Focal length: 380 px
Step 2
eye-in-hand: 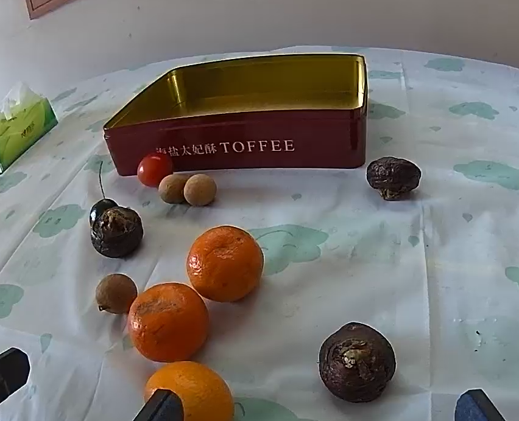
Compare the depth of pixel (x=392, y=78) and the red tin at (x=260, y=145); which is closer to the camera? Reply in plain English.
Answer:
The red tin at (x=260, y=145) sits closer.
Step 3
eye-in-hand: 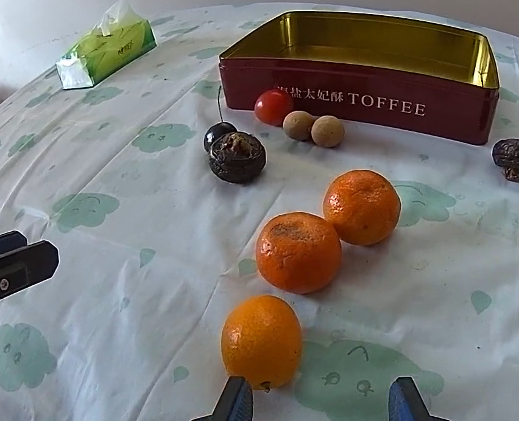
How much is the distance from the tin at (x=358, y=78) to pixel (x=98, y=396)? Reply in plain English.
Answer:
approx 10.7 inches
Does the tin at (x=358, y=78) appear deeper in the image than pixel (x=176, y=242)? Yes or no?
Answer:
Yes.
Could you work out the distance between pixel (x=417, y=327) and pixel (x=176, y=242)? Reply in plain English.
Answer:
Best guess: 5.8 inches.
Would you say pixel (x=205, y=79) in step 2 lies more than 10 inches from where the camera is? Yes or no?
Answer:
Yes.
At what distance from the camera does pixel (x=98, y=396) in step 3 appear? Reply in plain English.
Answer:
Maybe 6.3 inches.
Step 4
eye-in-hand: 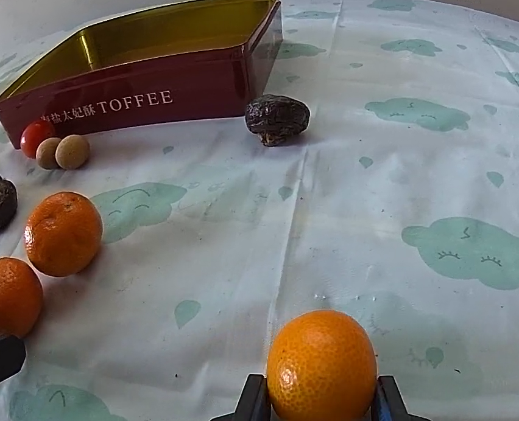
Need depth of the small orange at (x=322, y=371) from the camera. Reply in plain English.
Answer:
Roughly 3.8 inches from the viewpoint.
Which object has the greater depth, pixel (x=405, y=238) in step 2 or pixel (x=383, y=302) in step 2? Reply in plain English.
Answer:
Pixel (x=405, y=238) in step 2 is more distant.
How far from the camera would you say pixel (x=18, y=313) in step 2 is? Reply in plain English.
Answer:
9.1 inches or so.
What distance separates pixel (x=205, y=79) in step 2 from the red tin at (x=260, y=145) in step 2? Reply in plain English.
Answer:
That's roughly 7.8 inches.
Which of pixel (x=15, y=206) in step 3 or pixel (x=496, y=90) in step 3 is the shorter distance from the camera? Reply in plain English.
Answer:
pixel (x=496, y=90) in step 3
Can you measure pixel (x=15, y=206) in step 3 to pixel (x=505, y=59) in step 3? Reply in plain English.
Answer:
About 23.5 inches apart.
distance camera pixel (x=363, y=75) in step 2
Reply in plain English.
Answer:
That's 13.2 inches.
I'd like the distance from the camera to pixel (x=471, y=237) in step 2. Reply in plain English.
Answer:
Somewhere near 8.5 inches.
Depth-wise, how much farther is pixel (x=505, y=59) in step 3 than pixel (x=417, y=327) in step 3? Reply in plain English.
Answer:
It's 9.5 inches deeper.
